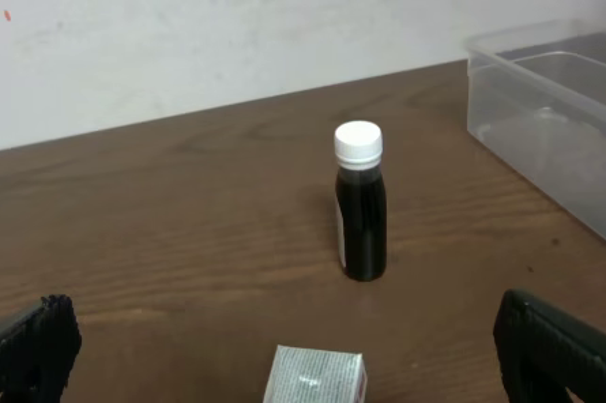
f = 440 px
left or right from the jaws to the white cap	Right
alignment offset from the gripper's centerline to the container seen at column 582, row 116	Right by 21.7 cm / down by 3.8 cm
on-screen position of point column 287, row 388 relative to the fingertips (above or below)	Below
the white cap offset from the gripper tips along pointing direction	18.8 cm
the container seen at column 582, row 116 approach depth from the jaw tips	22.2 cm
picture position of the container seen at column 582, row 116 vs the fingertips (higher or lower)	Higher
